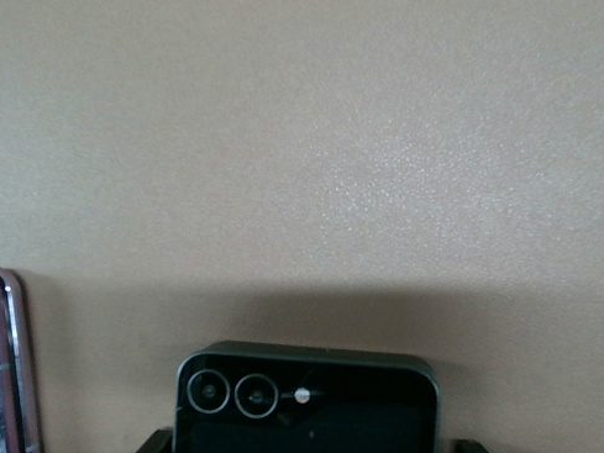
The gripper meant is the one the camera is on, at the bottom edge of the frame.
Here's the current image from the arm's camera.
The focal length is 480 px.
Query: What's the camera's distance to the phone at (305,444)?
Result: Maybe 12.5 centimeters.
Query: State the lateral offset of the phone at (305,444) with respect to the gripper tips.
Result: 0.2 centimeters to the left, more or less.
